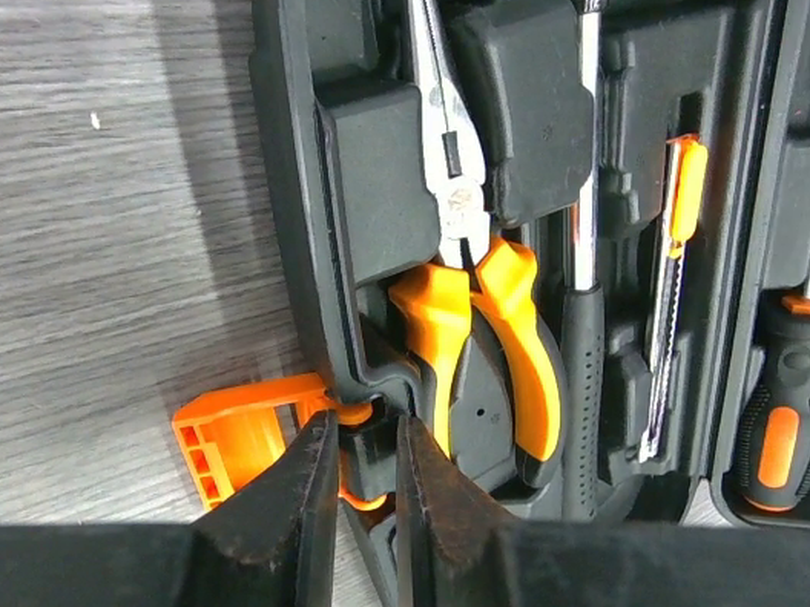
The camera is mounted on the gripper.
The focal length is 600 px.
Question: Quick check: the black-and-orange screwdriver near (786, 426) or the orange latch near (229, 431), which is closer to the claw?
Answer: the orange latch

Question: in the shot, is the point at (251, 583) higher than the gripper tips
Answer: no

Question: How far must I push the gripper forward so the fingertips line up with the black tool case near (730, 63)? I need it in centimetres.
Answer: 9.0 centimetres

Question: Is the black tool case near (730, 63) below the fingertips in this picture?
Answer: no

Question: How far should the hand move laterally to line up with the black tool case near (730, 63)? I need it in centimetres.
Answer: 10.4 centimetres right

